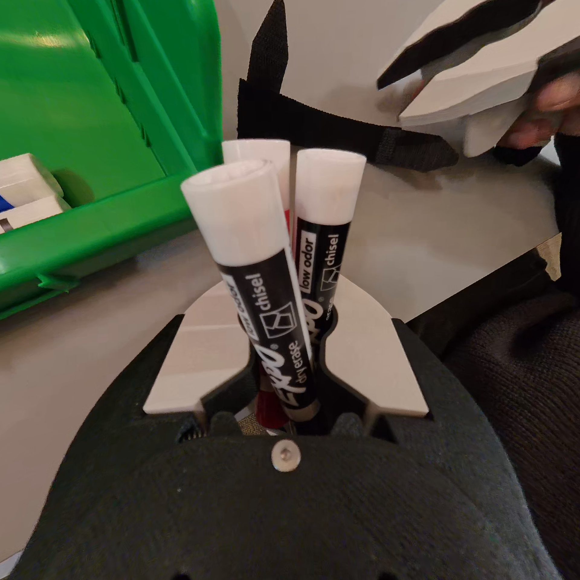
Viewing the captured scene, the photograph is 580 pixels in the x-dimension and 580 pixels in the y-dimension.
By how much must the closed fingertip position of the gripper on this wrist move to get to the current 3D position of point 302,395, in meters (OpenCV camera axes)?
(0.006, 0.046, -0.059)

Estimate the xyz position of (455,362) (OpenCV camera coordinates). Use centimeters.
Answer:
(15.9, 7.0, 23.4)

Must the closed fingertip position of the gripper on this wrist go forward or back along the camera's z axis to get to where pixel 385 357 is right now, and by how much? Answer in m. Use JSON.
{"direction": "back", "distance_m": 0.067}

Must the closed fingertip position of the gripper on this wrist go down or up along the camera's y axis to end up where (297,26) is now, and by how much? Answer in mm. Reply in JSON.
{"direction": "up", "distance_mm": 164}

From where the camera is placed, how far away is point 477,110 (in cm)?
12.9

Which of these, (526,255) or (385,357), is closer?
(385,357)

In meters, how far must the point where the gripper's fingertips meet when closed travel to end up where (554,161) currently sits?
0.312

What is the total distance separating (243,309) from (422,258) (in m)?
0.174

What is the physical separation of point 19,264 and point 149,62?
0.074m

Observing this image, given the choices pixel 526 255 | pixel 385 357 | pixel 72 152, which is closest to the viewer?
pixel 385 357

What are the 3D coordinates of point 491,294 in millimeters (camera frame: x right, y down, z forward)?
(221, 5, 267)

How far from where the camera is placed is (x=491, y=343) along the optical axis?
0.227 metres

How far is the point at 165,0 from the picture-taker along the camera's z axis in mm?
50

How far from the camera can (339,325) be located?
9.0 cm

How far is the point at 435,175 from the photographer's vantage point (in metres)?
0.196

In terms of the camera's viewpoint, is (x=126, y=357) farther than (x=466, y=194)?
No

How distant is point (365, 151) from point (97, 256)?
0.168 m

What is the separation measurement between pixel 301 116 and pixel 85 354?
173mm

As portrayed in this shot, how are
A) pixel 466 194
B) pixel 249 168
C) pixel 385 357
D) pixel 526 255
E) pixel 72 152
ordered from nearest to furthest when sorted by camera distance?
pixel 249 168
pixel 385 357
pixel 72 152
pixel 466 194
pixel 526 255

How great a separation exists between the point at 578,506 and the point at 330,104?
29.9 cm

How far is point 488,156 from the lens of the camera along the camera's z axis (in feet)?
0.707

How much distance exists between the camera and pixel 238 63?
0.147 meters

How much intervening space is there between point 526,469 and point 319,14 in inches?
13.48

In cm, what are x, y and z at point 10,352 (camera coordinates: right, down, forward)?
(-12.9, 2.9, 11.2)

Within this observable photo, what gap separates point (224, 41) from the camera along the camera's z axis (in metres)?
0.145

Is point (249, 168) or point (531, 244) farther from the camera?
point (531, 244)

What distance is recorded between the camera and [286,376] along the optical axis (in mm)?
78
